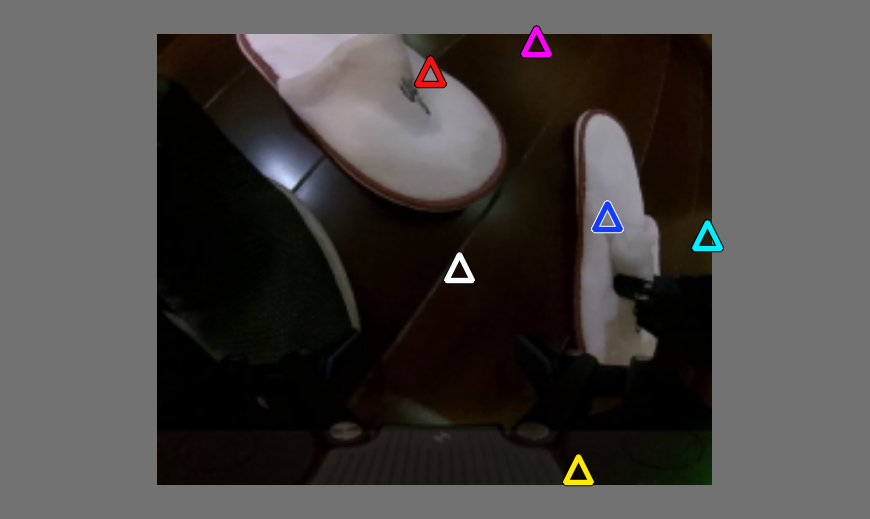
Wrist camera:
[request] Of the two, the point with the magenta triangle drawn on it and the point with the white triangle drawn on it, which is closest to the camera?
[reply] the point with the white triangle drawn on it
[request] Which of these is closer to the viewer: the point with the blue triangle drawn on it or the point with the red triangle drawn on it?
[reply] the point with the red triangle drawn on it
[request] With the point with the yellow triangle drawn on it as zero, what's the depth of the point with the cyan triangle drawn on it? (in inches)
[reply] 10 inches
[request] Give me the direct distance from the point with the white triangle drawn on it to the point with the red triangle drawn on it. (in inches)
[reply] 5 inches
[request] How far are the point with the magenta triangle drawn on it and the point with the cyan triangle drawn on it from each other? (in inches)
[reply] 13 inches
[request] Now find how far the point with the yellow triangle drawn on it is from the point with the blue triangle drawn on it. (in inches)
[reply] 9 inches
